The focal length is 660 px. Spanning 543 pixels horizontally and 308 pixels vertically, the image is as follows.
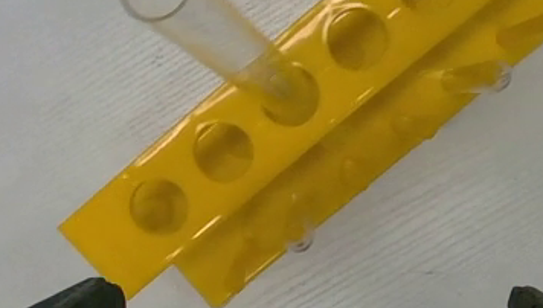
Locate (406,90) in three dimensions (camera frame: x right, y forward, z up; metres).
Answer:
(0.054, 0.261, 0.025)

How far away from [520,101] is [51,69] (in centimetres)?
23.5

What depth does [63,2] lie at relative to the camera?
33.9 cm

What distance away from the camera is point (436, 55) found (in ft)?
0.823

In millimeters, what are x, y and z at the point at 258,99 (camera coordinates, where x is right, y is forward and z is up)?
(-4, 246, 19)

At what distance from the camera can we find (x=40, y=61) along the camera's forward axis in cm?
34.2

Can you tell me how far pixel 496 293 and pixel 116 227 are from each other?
201mm

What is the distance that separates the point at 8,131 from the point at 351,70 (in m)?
0.191

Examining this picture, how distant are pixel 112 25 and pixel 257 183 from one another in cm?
13.8

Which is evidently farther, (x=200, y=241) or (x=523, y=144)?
(x=523, y=144)

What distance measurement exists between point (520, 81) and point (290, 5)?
0.396 feet

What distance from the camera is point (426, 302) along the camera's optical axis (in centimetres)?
33.8

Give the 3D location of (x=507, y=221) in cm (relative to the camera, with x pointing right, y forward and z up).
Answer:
(12.3, 33.2, -3.5)

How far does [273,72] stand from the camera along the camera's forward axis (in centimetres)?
24.2

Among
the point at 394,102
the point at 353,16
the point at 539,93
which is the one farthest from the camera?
the point at 539,93

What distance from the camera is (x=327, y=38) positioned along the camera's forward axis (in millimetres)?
242

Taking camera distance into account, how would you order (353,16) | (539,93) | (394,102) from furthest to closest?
(539,93)
(394,102)
(353,16)

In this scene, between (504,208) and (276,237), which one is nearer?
(276,237)

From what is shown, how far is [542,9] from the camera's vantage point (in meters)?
0.252

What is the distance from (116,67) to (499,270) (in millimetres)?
221

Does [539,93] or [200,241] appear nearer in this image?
[200,241]

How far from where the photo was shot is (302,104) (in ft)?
0.805

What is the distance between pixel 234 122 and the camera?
247 millimetres
